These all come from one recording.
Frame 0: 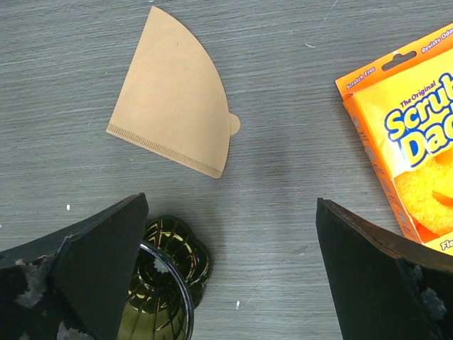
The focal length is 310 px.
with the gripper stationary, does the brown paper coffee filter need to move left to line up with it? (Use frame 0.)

Nope

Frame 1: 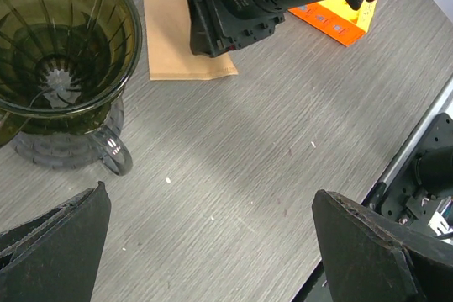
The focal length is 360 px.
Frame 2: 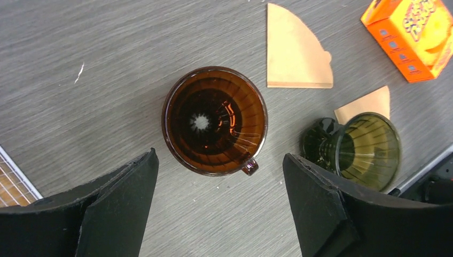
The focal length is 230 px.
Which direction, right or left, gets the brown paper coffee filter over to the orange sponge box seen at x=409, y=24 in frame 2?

right

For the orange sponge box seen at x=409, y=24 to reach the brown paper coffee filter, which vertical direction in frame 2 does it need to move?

down

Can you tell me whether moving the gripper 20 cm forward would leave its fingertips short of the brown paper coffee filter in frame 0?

Nope

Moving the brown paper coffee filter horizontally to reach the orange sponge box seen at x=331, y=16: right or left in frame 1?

right

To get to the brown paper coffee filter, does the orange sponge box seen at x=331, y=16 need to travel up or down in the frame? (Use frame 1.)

down

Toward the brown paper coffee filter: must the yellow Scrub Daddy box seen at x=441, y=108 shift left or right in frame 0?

left

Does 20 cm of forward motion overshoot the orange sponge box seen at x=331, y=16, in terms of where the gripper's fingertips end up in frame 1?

Nope

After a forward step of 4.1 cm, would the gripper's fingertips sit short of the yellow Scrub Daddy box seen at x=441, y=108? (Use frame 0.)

Yep

